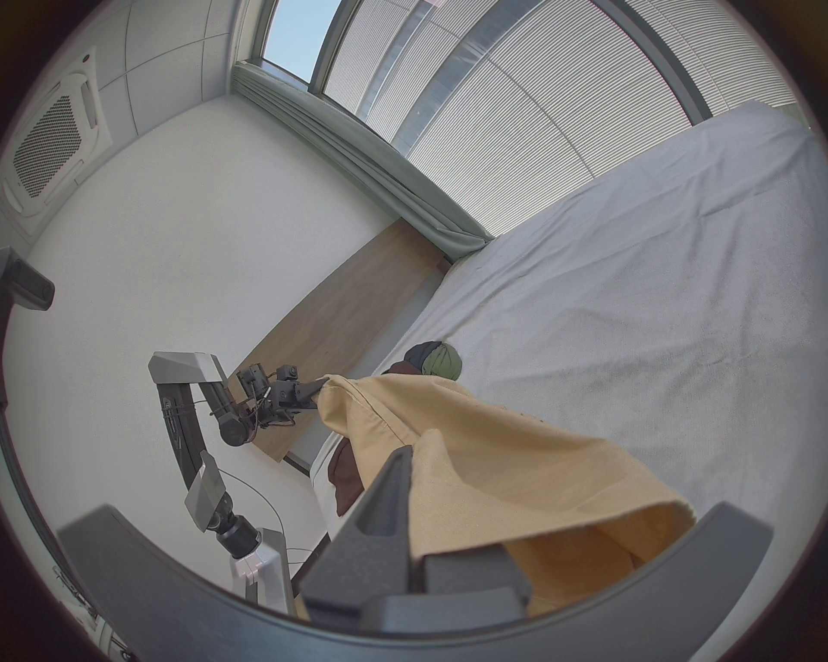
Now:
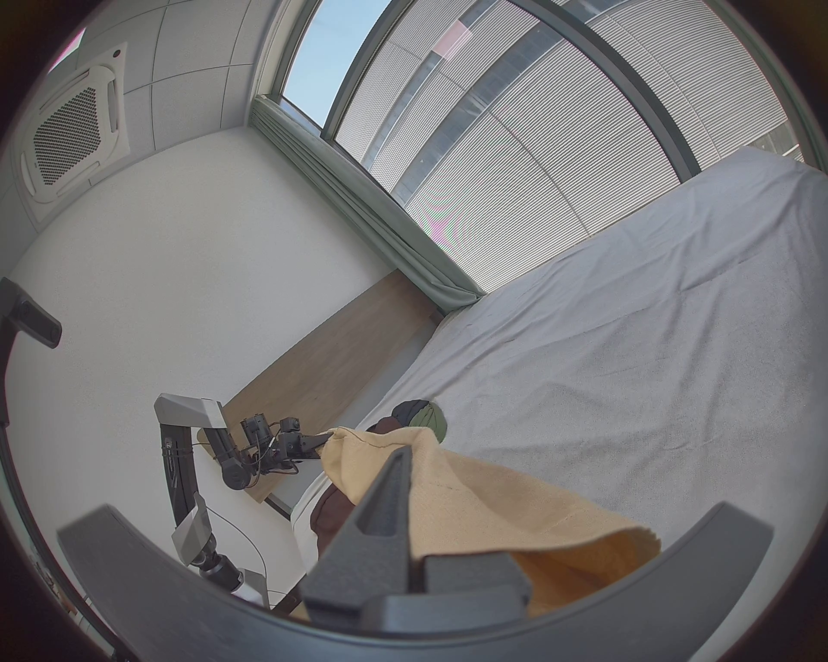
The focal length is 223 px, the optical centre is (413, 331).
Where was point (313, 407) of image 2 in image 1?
[324, 361]
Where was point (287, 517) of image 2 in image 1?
[307, 474]
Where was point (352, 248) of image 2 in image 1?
[351, 200]
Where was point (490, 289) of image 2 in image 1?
[499, 233]
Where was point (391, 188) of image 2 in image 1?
[390, 138]
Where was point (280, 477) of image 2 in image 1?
[296, 434]
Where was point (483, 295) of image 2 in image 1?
[491, 239]
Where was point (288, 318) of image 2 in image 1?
[292, 275]
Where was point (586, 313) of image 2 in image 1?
[603, 241]
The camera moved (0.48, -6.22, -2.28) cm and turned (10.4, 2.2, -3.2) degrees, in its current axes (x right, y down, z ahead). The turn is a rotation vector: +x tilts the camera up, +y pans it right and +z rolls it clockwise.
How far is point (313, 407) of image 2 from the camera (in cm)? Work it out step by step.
Match in image 1: (324, 361)
Lens distortion: too large to triangulate
Estimated depth ≈ 94.0 cm
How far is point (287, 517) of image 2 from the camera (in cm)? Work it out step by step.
Match in image 1: (307, 474)
Lens distortion: too large to triangulate
Estimated depth ≈ 68.6 cm
